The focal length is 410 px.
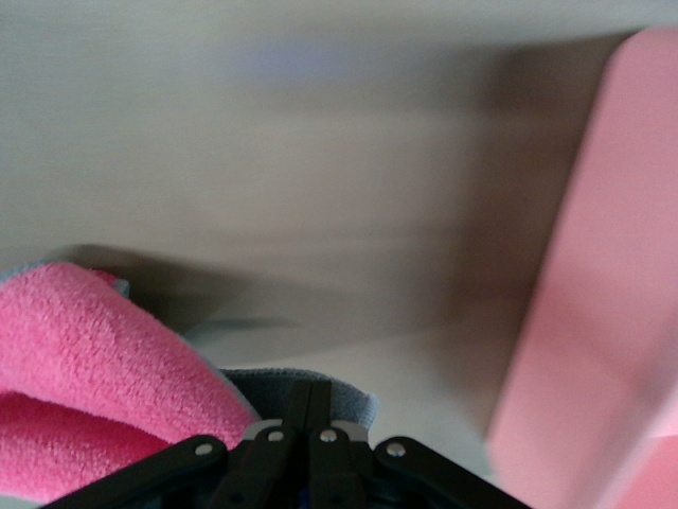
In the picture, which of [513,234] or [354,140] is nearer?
[354,140]

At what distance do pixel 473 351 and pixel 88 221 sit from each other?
0.231 metres

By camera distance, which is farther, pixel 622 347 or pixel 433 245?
pixel 433 245

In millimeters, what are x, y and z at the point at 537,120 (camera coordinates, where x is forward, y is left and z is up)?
(189, -91, 63)

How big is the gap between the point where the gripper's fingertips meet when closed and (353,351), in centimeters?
9.3

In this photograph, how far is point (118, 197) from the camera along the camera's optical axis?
187mm

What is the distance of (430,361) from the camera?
0.267 meters

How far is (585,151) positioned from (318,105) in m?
0.130

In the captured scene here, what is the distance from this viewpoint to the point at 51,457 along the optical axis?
15.9cm

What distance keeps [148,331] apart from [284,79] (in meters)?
0.116

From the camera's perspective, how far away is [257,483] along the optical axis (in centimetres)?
9.1

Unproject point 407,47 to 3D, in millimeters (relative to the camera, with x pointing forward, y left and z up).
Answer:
(167, -27, 85)

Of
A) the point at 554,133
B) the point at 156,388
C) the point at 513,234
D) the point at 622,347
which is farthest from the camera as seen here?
the point at 513,234

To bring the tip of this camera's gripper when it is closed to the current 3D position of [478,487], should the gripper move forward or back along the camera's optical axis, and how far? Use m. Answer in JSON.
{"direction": "back", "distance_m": 0.069}

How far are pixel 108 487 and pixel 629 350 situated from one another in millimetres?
187

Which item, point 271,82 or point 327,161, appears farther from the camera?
point 327,161

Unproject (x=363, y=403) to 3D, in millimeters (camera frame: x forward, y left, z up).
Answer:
(165, -9, -59)

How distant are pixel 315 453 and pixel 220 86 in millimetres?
141

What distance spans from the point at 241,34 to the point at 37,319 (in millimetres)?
134

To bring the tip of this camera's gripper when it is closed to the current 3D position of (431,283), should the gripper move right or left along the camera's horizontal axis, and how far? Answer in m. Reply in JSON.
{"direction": "right", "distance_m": 0.062}

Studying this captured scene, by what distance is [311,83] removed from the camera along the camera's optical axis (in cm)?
17.0

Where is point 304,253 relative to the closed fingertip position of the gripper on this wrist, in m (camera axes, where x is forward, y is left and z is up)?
(0.050, 0.008, 0.061)

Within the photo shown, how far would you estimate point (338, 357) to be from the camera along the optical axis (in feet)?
0.840

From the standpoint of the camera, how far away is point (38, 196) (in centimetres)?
18.2

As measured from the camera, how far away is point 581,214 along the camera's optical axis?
0.197 metres

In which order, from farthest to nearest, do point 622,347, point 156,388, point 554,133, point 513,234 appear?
1. point 513,234
2. point 554,133
3. point 622,347
4. point 156,388

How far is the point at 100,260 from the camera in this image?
0.202m
